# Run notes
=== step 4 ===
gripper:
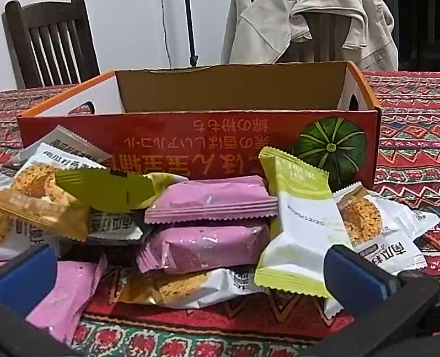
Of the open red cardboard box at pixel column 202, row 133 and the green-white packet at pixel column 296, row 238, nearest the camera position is the green-white packet.
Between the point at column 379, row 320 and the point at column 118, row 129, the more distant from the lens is the point at column 118, row 129.
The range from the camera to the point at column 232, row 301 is 22.1 cm.
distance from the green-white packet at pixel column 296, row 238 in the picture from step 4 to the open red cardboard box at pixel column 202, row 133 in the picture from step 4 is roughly 15.8 cm
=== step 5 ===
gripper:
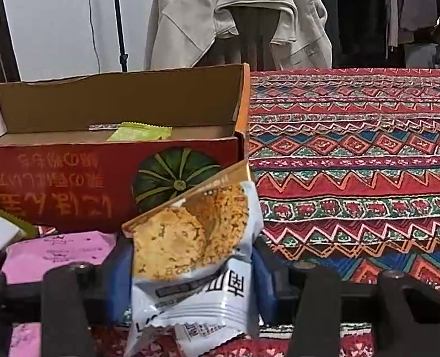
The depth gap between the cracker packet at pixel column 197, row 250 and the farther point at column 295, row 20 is 99.6 cm.
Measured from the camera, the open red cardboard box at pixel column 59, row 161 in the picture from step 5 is 24.6 cm away.
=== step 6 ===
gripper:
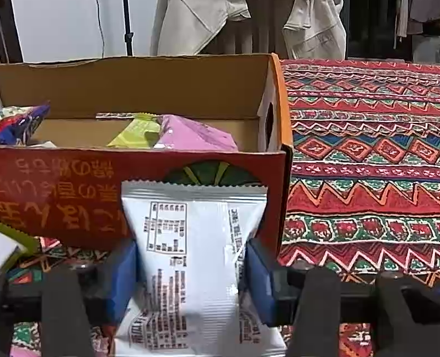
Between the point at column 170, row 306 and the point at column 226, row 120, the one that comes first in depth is the point at column 170, row 306.
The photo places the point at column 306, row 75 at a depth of 58.1 cm.
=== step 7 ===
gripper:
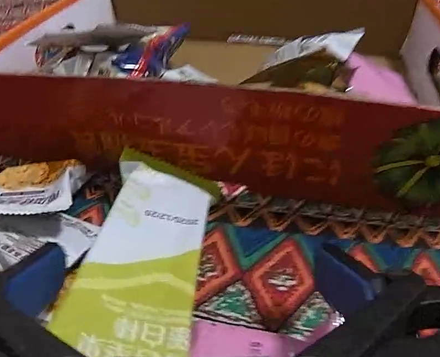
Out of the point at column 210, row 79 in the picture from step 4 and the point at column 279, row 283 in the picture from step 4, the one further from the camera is the point at column 210, row 79 in the picture from step 4.
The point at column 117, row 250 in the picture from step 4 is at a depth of 24.2 cm.
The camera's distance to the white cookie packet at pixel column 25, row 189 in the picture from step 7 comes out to 19.6 cm.
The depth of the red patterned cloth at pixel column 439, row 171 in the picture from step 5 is 32.6 cm.
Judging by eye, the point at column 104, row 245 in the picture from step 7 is 15.5 cm from the camera.
